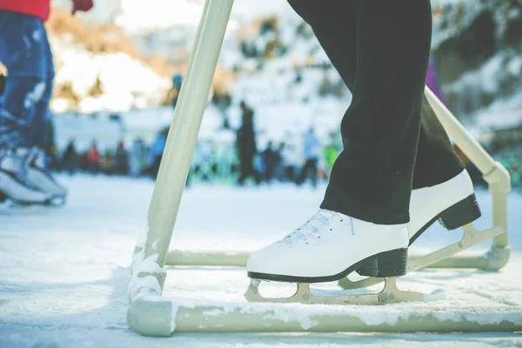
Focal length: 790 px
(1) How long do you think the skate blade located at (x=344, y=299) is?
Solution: 28.0 cm.
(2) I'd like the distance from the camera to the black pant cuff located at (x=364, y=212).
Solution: 119.4 cm.
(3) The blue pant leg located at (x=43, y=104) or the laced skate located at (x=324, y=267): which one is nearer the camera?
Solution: The laced skate.
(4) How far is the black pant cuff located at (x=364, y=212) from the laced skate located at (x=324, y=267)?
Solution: 10.4 cm.
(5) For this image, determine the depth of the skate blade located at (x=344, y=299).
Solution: 122.7 cm.
